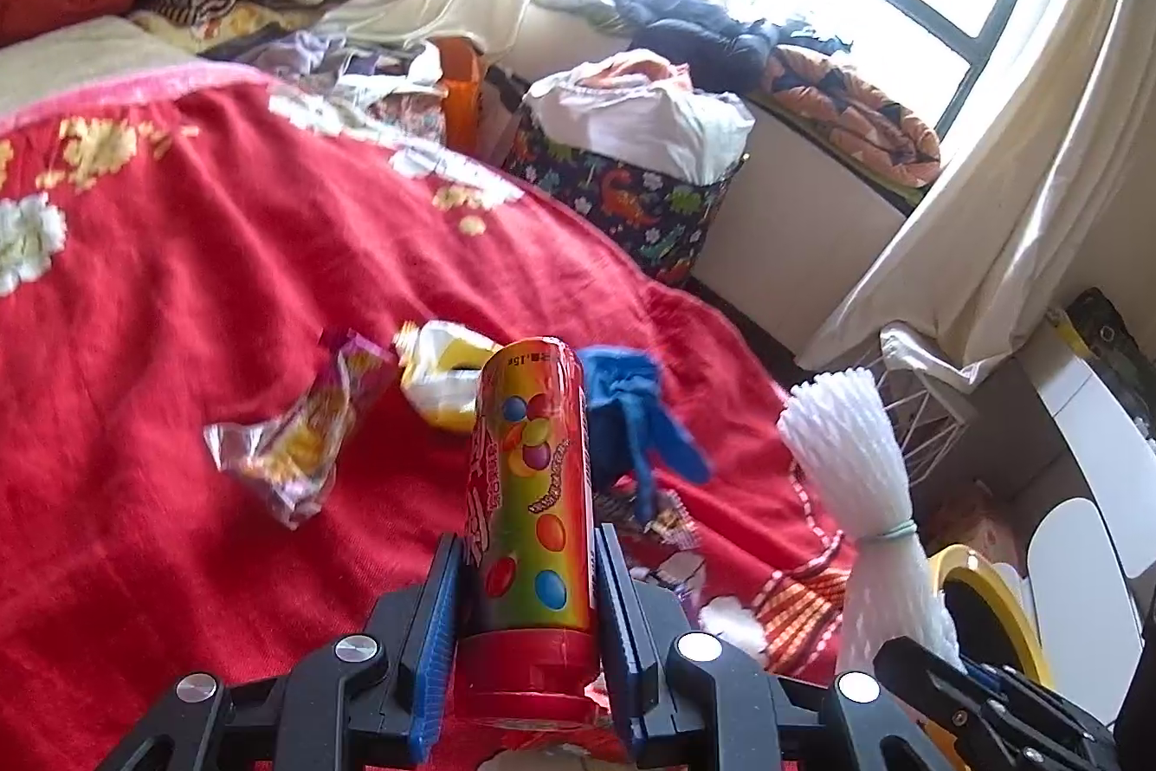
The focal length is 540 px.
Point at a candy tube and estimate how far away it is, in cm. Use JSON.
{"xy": [531, 529], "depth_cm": 10.5}
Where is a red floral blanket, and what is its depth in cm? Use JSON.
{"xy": [88, 409], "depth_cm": 15.1}
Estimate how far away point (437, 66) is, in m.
1.165
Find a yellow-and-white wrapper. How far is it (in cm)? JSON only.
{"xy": [439, 381], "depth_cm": 19.4}
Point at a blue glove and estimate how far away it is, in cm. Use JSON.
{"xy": [629, 424], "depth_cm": 19.6}
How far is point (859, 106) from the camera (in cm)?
100.0
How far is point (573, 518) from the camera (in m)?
0.109
